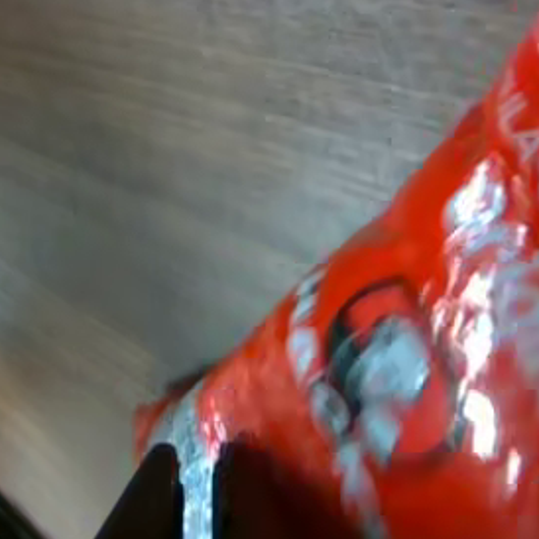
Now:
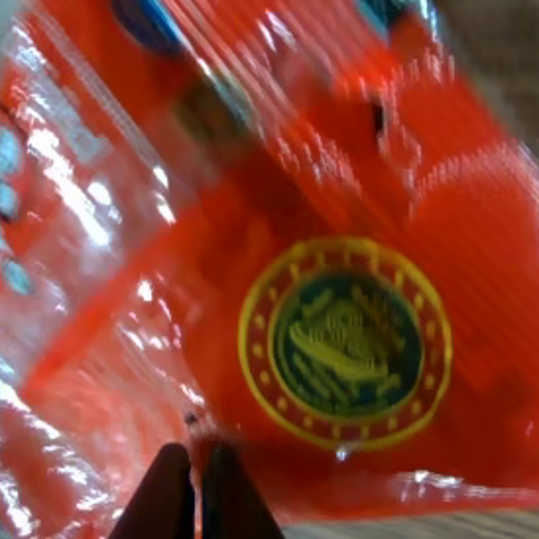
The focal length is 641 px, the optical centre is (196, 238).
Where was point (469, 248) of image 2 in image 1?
out of view
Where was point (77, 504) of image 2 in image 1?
hidden
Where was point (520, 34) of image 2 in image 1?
out of view
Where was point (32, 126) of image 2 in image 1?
moved
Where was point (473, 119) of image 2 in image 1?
out of view
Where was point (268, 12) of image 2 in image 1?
out of view
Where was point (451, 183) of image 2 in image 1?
out of view
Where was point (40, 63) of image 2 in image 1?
moved
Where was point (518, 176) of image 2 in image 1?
out of view
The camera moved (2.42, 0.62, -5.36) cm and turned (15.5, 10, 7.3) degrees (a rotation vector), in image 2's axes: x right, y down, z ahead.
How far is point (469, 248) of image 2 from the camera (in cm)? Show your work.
Same point in image 1: out of view, so can't triangulate
Depth ≈ 9.0 cm
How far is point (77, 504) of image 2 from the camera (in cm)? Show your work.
Same point in image 1: hidden, so can't triangulate
Depth ≈ 12.6 cm
